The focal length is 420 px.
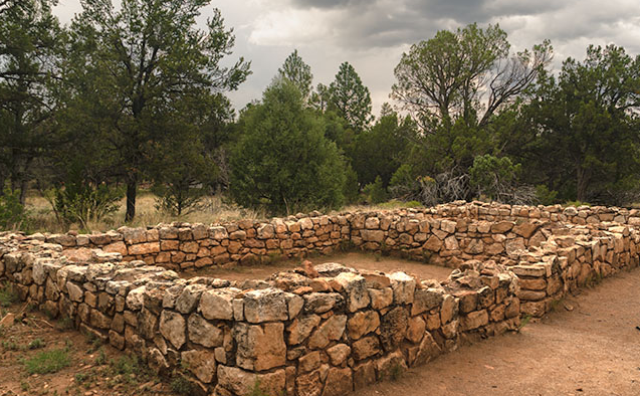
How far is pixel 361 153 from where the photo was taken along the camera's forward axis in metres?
32.4

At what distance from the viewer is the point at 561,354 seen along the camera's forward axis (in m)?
4.92

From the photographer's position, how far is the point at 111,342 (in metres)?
4.83

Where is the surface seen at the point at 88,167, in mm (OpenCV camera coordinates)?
(-8961, -1175, 16608)

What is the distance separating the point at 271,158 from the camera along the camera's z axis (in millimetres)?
16536

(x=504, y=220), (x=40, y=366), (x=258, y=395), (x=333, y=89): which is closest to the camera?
(x=258, y=395)

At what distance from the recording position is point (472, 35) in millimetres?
26735

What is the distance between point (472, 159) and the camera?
2349 centimetres

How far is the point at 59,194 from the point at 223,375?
11.0 meters

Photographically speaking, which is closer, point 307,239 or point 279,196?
point 307,239

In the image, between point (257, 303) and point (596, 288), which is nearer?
point (257, 303)

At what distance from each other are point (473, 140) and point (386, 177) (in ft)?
31.6

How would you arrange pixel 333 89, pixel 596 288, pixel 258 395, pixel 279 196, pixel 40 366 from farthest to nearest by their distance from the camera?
pixel 333 89
pixel 279 196
pixel 596 288
pixel 40 366
pixel 258 395

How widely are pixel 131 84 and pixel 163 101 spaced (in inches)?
49.0

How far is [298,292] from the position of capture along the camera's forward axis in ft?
12.1

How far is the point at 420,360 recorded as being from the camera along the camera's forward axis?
453 cm

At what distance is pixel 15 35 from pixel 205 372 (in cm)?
1586

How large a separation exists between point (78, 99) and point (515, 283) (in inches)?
639

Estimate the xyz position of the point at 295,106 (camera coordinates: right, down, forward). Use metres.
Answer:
(-1.00, -3.90, 17.94)

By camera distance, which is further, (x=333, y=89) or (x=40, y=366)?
(x=333, y=89)

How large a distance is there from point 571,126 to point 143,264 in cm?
2758

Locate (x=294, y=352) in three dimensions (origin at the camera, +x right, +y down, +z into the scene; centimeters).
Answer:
(-21, 132, 353)

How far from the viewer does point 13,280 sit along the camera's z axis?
21.8ft
